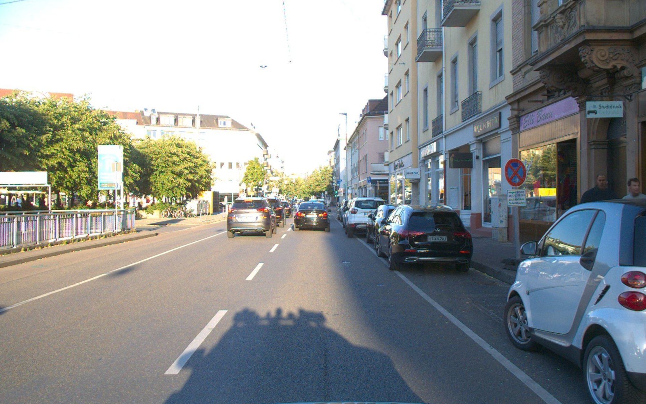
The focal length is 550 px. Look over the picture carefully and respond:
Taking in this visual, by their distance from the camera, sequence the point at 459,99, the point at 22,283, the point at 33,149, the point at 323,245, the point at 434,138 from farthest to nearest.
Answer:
the point at 33,149
the point at 434,138
the point at 459,99
the point at 323,245
the point at 22,283

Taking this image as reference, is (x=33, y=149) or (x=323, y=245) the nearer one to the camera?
(x=323, y=245)

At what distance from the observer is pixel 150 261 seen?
47.9 ft

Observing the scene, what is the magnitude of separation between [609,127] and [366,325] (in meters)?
8.77

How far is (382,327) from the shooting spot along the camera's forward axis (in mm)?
6887

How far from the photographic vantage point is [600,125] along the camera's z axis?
12.4 meters

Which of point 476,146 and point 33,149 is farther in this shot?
point 33,149

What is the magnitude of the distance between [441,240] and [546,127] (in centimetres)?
554

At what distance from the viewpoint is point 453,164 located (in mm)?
22086

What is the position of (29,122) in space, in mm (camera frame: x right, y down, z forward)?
(-17342, -4462, 32474)

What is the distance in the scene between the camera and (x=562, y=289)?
4.86 metres

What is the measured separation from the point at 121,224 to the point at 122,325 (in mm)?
19514

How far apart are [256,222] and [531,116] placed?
1148 cm

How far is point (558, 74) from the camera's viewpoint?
12.6 m

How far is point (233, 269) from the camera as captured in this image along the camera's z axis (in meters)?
12.6

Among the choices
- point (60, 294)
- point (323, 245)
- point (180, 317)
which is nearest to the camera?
point (180, 317)

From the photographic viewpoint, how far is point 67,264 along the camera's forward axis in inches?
562

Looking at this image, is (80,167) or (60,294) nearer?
(60,294)

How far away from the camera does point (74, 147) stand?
34583mm

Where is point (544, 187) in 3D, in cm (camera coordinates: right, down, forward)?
(710, -45, 1744)

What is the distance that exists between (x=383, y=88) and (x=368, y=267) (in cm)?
3623

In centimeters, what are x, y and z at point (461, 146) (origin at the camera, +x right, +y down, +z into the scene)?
(663, -252, 2597)

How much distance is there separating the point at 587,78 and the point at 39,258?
49.7ft
